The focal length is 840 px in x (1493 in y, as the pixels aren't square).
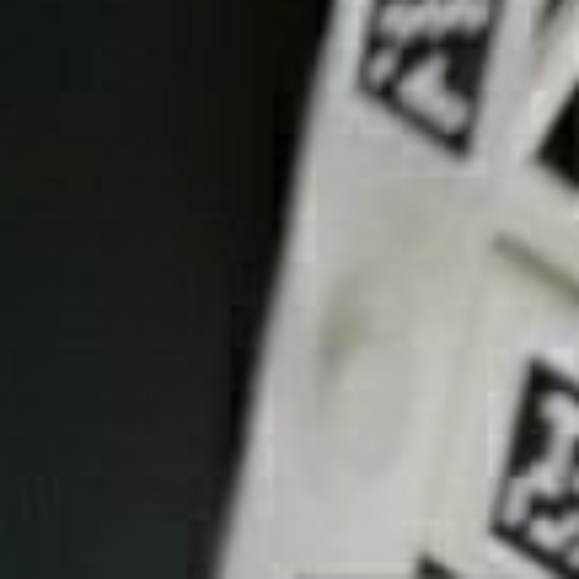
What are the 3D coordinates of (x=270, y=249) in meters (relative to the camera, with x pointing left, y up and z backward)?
(0.005, 0.006, -0.239)

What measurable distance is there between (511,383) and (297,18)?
0.355 ft

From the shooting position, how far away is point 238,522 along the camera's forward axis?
0.475 ft

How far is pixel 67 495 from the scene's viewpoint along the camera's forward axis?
0.832 ft

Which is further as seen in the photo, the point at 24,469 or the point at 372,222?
the point at 24,469

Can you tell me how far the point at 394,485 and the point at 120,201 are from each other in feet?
0.40

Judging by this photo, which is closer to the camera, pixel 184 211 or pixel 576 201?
pixel 576 201

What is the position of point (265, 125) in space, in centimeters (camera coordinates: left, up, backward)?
(0.7, 2.5, -23.4)

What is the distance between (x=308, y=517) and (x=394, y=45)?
0.05 m

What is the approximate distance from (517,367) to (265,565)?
0.05m

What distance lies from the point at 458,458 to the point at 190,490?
125 mm

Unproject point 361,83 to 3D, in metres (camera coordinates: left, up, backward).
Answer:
(-0.011, 0.018, -0.132)

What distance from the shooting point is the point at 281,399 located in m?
0.14

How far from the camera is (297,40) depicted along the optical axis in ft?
0.75

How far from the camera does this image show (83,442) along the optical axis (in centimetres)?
25.1

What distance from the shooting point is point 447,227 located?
0.442 ft

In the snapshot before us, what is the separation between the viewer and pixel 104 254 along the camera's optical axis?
0.24 meters

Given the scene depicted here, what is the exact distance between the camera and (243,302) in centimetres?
24.2

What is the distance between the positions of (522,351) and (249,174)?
11.2 centimetres

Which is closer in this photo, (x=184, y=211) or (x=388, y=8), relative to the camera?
(x=388, y=8)

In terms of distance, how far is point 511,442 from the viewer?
0.461 ft
